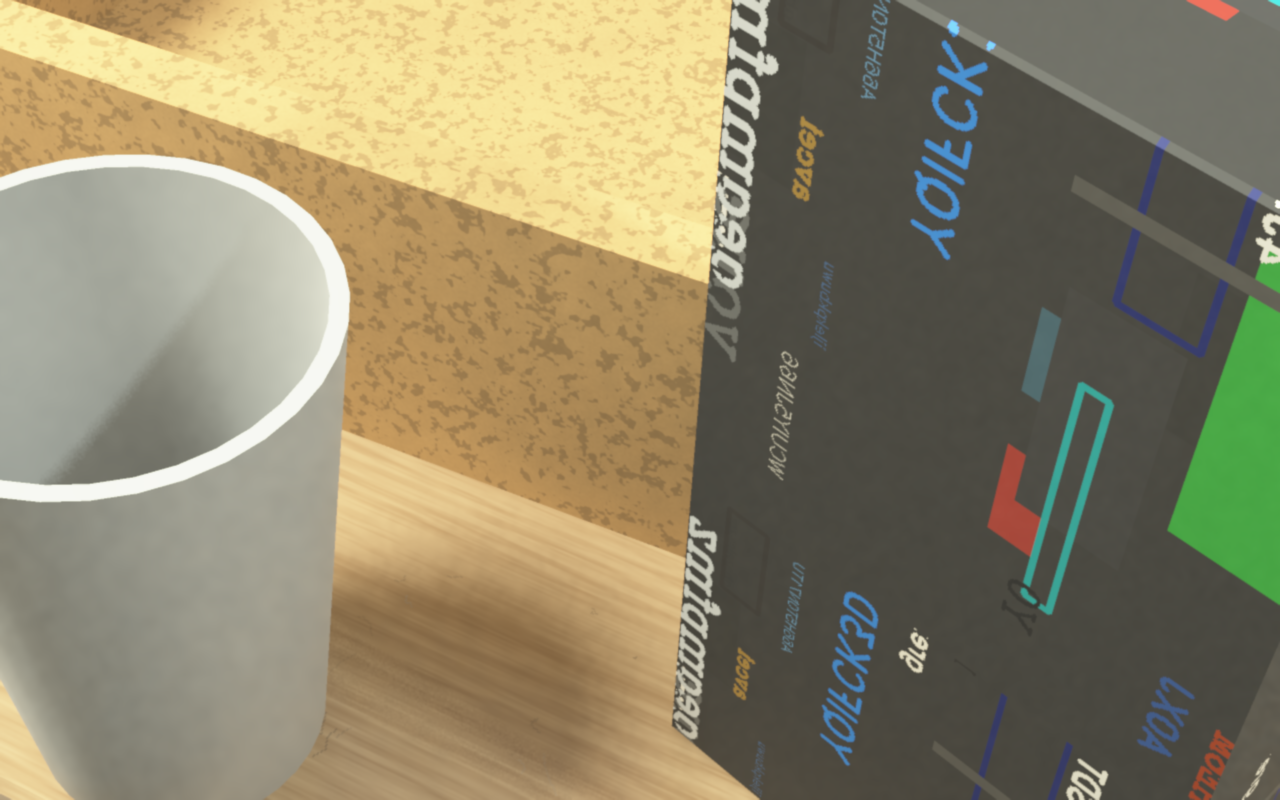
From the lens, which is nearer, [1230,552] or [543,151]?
[1230,552]

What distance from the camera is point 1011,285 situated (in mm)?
246

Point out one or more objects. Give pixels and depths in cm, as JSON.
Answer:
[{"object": "cup", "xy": [201, 555], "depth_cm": 29.3}]

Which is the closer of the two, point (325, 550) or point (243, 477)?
point (243, 477)

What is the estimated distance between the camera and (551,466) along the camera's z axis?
0.401 metres

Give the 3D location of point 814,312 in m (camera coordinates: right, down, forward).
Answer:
(0.024, -0.012, 0.277)

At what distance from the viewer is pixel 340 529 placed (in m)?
0.404

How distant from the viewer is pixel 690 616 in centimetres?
34.7

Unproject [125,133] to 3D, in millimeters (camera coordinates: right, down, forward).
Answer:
(-100, -52, 389)

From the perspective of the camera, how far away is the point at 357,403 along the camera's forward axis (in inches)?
16.33

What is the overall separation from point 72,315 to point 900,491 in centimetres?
14.7

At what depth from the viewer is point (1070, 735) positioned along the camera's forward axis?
28.4cm

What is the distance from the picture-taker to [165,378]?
35.2 centimetres

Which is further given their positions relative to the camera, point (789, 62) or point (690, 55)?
point (690, 55)

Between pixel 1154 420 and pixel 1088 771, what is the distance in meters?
0.068

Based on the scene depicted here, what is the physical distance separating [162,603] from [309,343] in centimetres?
5.2

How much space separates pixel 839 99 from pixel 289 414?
9.2cm

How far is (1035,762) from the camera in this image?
29.4cm
